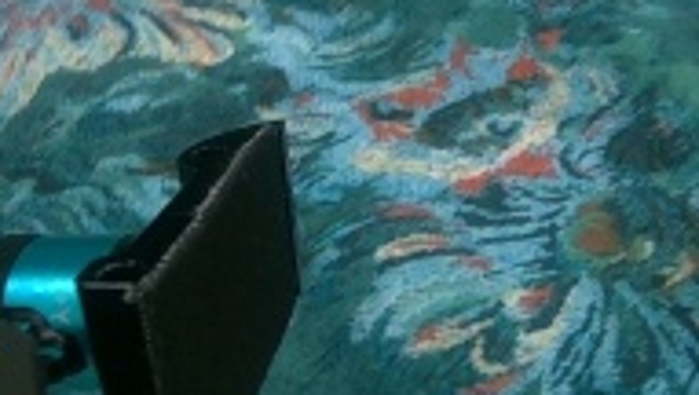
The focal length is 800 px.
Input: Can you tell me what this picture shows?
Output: A black gripper part with a shiny teal piece behind it sits in front of a teal, blue, cream and coral surface with a swirling floral pattern.
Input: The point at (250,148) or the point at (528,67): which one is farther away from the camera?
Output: the point at (528,67)
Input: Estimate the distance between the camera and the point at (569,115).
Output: 19.0 cm
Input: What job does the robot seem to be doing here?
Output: Unclear; perhaps moving over a patterned surface
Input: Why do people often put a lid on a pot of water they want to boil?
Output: It traps heat, so it boils faster
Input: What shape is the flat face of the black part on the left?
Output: Roughly rectangular, with straight edges
